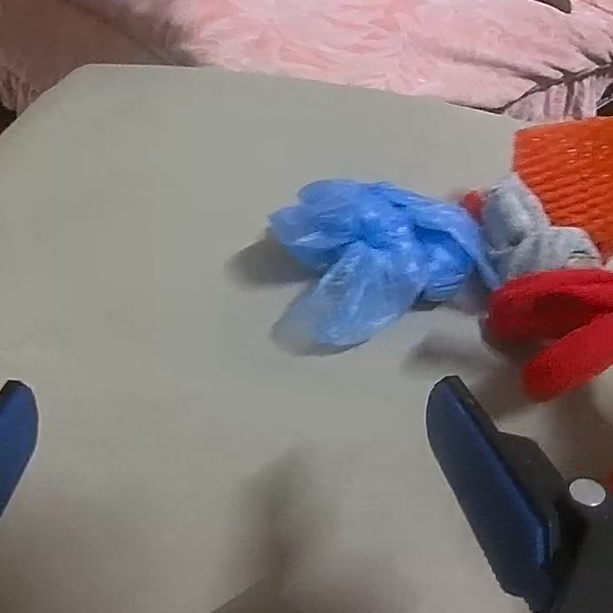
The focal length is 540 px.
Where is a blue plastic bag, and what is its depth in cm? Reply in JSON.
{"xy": [389, 249], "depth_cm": 21.2}
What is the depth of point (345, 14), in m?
0.60
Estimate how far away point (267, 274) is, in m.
0.24
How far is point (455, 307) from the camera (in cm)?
23.0
